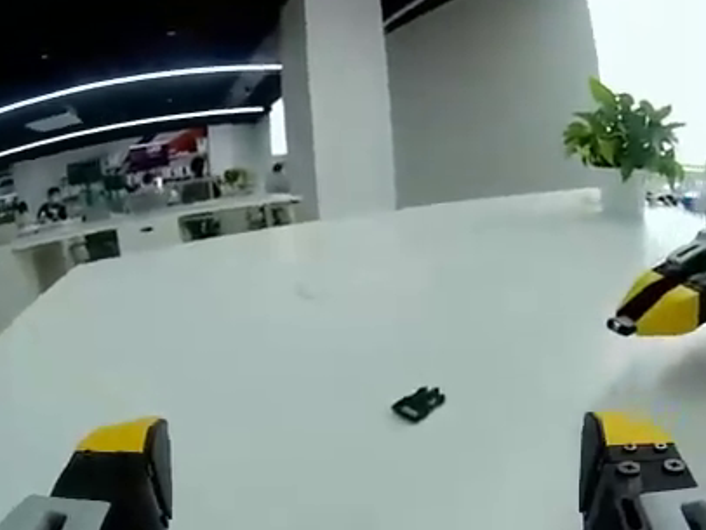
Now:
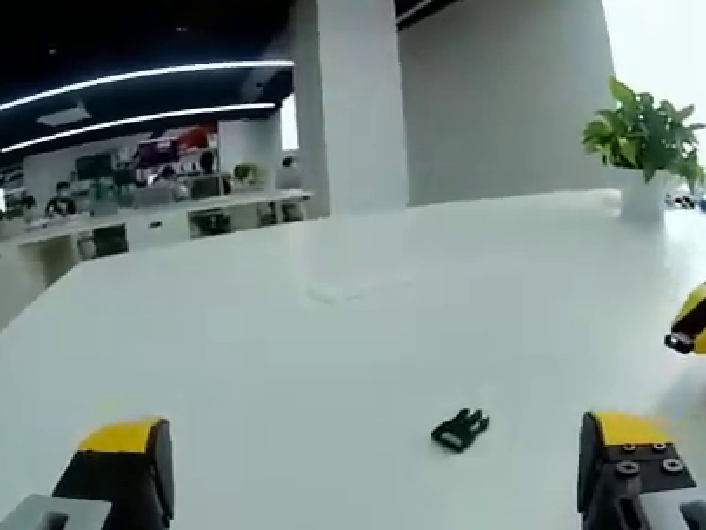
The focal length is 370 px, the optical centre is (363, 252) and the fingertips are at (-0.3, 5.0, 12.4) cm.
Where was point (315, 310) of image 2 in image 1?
[300, 304]
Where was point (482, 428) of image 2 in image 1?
[439, 403]
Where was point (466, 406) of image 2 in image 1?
[426, 385]
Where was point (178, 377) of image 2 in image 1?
[170, 376]
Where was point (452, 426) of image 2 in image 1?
[412, 401]
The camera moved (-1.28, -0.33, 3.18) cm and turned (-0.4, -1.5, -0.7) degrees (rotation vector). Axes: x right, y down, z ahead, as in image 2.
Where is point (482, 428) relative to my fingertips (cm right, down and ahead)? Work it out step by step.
Same point in image 1: (439, 403)
Lens distortion: too large to triangulate
Depth by eye ≈ 17.6 cm
Right of the camera ≈ 6.4 cm
Down from the camera ≈ 9.5 cm
Offset = (right, down, depth) − fingertips = (6.4, 9.5, 17.6) − (-0.3, 5.0, 12.4) = (6.7, 4.5, 5.2) cm
Between the fingers? no
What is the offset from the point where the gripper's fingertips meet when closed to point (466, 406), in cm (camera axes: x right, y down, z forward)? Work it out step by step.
Same point in image 1: (426, 385)
Lens distortion: too large to triangulate
Depth by eye ≈ 19.9 cm
Right of the camera ≈ 6.1 cm
Down from the camera ≈ 9.1 cm
Offset = (right, down, depth) − fingertips = (6.1, 9.1, 19.9) − (-0.3, 5.0, 12.4) = (6.4, 4.1, 7.5) cm
Between the fingers? no
